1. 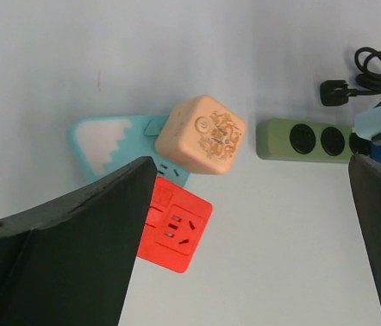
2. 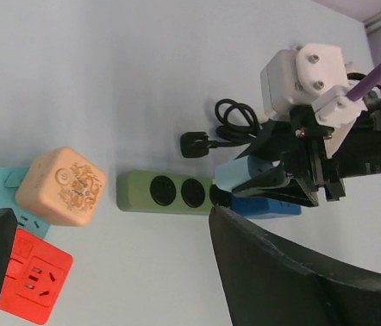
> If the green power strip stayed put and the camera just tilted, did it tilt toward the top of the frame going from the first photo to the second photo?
Yes.
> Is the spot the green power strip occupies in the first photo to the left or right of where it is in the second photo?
Right.
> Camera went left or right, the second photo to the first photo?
Left.
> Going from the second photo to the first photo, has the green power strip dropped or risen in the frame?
Risen.
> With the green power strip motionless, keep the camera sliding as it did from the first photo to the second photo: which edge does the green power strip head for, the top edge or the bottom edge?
The bottom edge.
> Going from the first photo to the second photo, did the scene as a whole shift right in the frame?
No.
